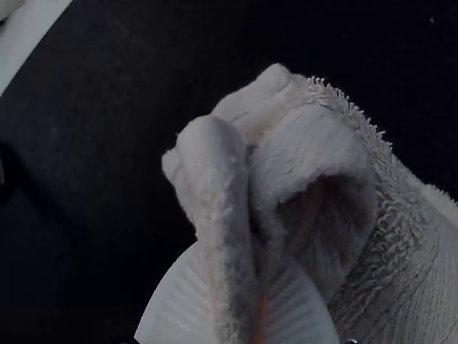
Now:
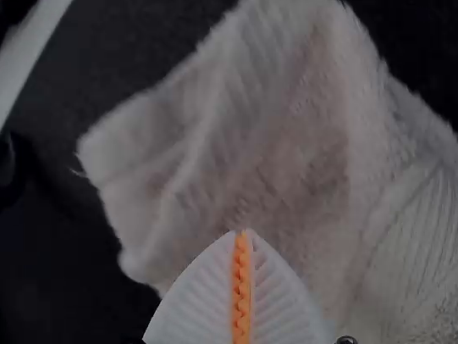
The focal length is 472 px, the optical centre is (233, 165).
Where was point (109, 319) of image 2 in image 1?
[107, 292]
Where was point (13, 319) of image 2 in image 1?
[1, 309]
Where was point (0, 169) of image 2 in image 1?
out of view
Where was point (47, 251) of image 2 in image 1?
[38, 242]
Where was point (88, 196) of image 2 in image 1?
[80, 192]
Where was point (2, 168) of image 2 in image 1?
out of view
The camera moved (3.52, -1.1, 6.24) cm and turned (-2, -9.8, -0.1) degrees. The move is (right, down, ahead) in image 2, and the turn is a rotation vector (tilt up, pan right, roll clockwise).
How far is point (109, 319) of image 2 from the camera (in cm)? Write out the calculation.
Match in image 1: (107, 292)
Lens distortion: too large to triangulate
Estimated depth ≈ 23.3 cm
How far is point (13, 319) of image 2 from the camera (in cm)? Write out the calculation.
Match in image 1: (1, 309)
Lens distortion: too large to triangulate
Estimated depth ≈ 32.4 cm
